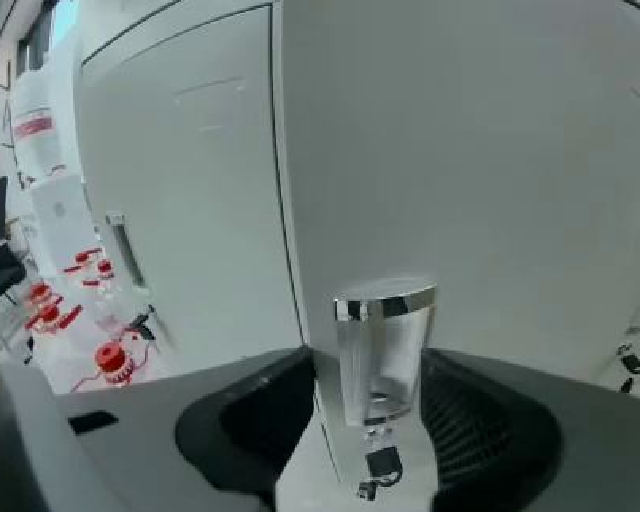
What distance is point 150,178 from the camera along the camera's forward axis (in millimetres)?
216

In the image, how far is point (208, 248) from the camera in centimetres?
23.1

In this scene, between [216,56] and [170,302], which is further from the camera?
[170,302]

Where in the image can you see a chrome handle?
[381,355]

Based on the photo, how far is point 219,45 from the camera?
0.14 meters

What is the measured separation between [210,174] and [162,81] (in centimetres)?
9.6

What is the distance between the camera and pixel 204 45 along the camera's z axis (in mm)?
144

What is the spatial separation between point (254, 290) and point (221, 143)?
0.14 metres

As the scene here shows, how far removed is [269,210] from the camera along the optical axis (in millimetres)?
198

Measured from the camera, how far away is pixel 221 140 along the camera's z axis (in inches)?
7.07

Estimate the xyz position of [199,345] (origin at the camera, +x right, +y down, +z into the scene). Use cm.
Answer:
(-16.5, 12.2, 31.2)

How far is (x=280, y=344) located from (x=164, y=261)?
0.16 metres

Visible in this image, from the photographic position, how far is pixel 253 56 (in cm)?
14.3

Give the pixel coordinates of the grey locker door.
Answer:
[488,137]

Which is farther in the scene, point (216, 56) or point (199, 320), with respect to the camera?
point (199, 320)

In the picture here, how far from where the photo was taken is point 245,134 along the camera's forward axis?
172mm

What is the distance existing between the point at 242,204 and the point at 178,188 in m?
0.07

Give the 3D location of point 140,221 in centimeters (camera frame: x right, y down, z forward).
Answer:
(-19.7, -3.2, 23.7)
